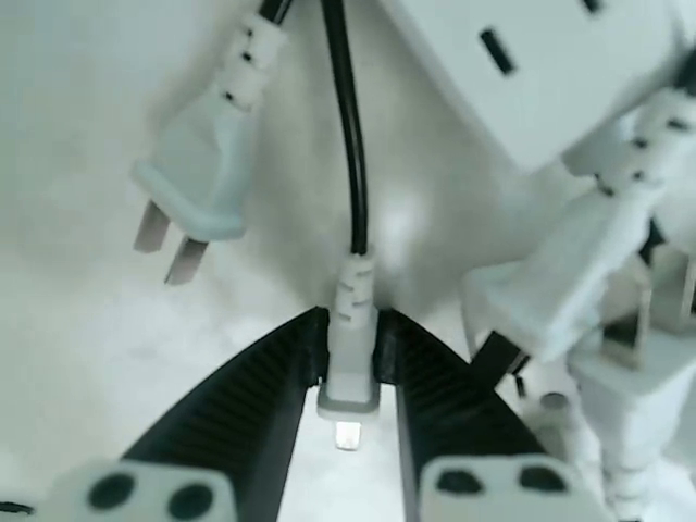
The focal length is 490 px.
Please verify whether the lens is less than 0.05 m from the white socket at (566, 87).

No.

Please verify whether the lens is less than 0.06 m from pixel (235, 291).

No.

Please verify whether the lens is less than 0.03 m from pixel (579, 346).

No.

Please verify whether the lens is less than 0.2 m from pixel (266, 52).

Yes.

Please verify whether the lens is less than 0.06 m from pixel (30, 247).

No.

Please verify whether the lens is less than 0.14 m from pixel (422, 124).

Yes.

